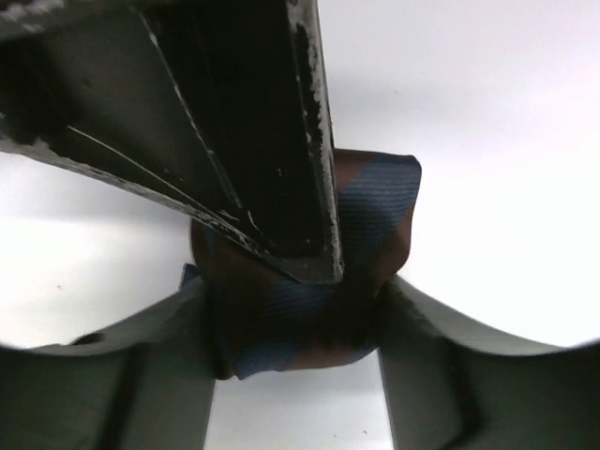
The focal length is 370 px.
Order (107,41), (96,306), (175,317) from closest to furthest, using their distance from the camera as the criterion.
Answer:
(107,41) < (175,317) < (96,306)

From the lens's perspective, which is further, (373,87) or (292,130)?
(373,87)

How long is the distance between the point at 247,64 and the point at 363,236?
0.190 feet

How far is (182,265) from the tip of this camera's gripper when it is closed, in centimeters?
5.3

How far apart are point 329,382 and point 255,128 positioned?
0.129m

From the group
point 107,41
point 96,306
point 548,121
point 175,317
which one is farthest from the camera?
point 96,306

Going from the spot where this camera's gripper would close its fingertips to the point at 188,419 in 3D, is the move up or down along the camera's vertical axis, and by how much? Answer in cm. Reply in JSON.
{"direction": "down", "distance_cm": 3.3}

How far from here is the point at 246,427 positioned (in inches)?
6.64

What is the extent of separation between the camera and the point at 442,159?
0.149 metres

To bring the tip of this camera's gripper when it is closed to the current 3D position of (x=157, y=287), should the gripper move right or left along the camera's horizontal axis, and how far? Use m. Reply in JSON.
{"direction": "left", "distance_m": 0.063}

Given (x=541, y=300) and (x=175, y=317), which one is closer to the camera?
(x=175, y=317)

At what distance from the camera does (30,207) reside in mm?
162

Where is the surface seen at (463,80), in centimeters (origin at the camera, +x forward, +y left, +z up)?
(14.5, -6.4, 5.9)

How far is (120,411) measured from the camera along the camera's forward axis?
0.203 ft

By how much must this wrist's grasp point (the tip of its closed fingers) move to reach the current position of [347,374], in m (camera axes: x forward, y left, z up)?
(0.013, -0.021, -0.048)

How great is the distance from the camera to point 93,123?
74mm

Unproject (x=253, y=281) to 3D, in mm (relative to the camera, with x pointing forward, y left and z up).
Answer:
(108, 15, -16)

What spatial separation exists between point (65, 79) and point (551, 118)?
6.45 inches

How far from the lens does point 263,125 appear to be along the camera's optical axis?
73 mm

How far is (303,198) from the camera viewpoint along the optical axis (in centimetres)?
8.7

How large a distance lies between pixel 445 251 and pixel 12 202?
0.191m

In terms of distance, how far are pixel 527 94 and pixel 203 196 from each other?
135 millimetres

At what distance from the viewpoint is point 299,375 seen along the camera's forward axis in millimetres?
164

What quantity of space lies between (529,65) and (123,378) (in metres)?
0.170

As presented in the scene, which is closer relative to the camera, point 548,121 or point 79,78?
point 79,78

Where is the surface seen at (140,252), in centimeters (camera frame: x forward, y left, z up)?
(16.1, 7.2, -1.1)

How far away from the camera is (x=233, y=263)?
0.108m
